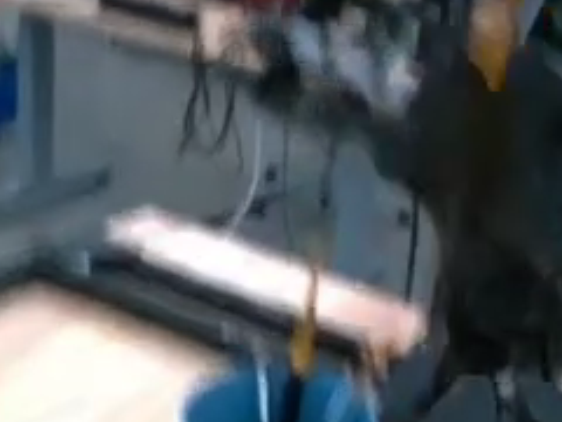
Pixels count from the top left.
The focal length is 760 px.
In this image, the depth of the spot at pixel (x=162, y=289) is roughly 65.9 cm.
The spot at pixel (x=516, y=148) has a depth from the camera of 19.6 cm.
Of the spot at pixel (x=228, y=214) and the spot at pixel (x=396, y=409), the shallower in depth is the spot at pixel (x=396, y=409).
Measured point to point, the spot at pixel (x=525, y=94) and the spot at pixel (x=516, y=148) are 1.5 cm apart.
